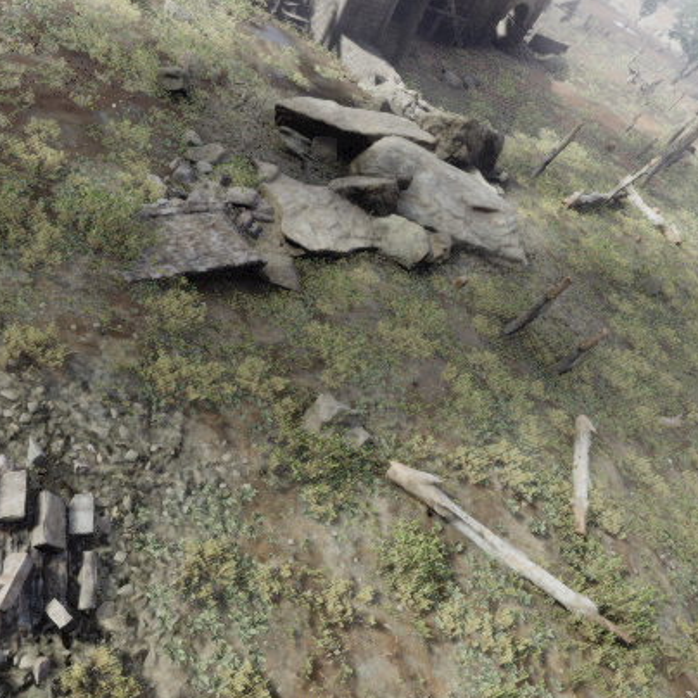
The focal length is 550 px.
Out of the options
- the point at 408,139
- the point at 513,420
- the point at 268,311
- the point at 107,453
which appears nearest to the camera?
the point at 107,453

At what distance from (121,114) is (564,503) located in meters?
14.1

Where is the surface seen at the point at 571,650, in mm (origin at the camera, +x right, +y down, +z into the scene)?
(3636, 5033, 9384)

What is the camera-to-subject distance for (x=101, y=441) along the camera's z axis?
788 centimetres

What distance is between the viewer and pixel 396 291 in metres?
15.0

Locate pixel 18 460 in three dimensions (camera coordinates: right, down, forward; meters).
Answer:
(-4.38, 1.48, 6.84)

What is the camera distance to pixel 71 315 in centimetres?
901

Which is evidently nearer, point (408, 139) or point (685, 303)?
point (408, 139)

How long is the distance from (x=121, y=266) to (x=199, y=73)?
34.5ft

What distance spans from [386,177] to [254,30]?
1214 cm

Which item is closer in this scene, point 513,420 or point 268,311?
point 268,311

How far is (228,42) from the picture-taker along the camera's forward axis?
69.3 ft

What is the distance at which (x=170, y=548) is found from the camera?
24.6 ft

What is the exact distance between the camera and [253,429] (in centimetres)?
982

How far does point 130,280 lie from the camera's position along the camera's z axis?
10.4 meters

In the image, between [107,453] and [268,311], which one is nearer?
[107,453]

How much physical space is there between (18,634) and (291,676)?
3507mm

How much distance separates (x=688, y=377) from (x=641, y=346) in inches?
85.6

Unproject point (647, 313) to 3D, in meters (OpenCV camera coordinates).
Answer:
(11.67, -1.33, 23.36)

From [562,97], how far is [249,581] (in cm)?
4269

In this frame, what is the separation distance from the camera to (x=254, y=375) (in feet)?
34.3

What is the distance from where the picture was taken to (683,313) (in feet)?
81.9

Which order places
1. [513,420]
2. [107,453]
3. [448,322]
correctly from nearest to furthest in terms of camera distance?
[107,453], [513,420], [448,322]
